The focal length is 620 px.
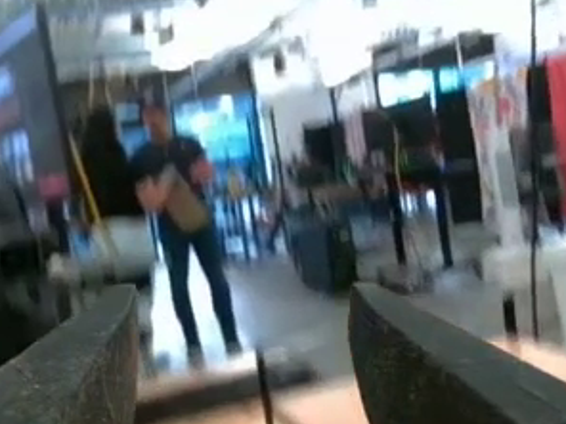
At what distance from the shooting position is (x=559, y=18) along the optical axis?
5.075 m

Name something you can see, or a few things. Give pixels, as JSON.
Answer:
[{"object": "person", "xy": [182, 235]}]

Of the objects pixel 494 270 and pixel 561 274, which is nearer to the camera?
pixel 561 274

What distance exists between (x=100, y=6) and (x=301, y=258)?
266.3 centimetres

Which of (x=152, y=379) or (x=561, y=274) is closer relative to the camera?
(x=152, y=379)

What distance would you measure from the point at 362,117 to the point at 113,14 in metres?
2.291

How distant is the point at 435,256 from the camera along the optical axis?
17.790ft

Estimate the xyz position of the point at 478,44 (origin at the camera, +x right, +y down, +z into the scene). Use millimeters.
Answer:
(1618, -1410, 5479)

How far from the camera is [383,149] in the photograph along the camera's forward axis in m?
5.396

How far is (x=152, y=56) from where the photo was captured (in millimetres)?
5339

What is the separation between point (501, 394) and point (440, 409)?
0.42 inches

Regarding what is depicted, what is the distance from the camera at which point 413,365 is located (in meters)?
0.086

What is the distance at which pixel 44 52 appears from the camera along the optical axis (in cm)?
103.6

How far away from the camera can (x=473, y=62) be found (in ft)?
17.958

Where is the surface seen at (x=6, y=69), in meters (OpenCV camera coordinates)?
(-0.540, -0.279, 1.145)

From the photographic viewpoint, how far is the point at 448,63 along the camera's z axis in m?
5.506

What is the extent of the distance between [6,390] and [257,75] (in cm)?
565.5

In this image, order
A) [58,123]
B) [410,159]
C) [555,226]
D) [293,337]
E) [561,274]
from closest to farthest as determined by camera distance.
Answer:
1. [58,123]
2. [561,274]
3. [293,337]
4. [555,226]
5. [410,159]
